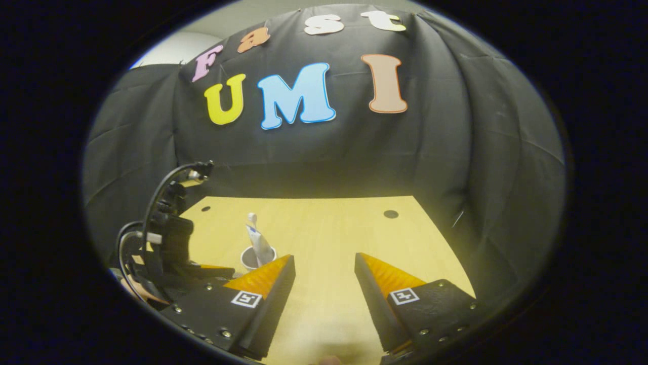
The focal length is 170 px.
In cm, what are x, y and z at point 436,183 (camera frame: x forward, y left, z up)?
(60.7, -50.6, 2.0)

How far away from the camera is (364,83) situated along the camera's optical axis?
493 millimetres

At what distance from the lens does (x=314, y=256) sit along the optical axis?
0.397 m

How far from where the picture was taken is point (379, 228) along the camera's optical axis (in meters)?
0.487

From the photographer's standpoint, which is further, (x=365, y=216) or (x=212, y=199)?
(x=212, y=199)

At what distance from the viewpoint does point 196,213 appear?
0.665 m

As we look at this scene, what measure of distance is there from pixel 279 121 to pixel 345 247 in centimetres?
63.8

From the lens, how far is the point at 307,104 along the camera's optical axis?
59.0 cm

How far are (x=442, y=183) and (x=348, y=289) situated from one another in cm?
63.6

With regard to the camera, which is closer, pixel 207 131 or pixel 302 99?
pixel 302 99

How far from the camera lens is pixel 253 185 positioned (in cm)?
83.5

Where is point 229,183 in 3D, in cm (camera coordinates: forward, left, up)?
(84.6, 56.2, 2.7)

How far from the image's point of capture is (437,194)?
24.67 inches

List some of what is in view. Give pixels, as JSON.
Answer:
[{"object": "tube", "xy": [257, 243]}]

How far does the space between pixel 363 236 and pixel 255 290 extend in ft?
1.398

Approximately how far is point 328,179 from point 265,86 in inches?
23.55

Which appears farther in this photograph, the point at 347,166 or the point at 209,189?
the point at 209,189

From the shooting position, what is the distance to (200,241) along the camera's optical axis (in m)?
0.446
